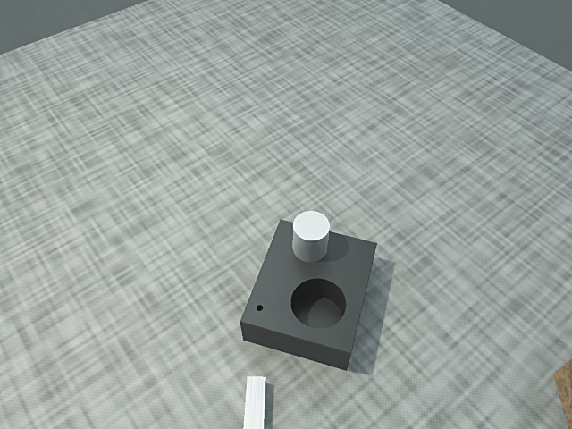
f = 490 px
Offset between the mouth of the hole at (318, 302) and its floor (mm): 27
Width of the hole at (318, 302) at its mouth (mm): 40
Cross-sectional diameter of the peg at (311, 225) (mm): 27
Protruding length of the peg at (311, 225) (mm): 29
